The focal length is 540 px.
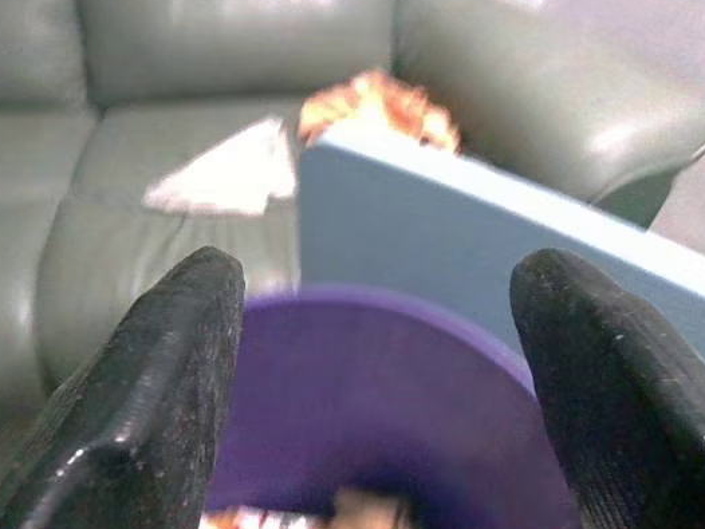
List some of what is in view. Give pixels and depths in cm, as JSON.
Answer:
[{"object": "bin", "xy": [373, 383], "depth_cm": 39.4}]

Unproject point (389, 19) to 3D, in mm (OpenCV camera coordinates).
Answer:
(65, -433, 935)

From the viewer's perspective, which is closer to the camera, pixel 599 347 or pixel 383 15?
pixel 599 347

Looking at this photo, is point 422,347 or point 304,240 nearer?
point 422,347

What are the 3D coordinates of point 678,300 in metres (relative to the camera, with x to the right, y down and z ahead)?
(0.195, 0.021, 0.327)

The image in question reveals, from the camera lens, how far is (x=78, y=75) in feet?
2.86

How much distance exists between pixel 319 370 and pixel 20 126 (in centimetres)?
70.7

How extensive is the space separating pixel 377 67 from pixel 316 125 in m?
0.22

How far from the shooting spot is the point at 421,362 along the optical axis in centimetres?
36.7

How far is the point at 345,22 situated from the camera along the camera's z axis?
2.940ft

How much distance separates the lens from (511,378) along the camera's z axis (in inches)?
12.66

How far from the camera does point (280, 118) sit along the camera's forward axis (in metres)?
0.86

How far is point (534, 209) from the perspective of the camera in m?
0.36

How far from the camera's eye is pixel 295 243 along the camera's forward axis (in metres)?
0.64

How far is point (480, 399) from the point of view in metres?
0.35

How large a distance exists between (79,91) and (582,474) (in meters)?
0.99

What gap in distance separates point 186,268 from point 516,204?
0.31 metres
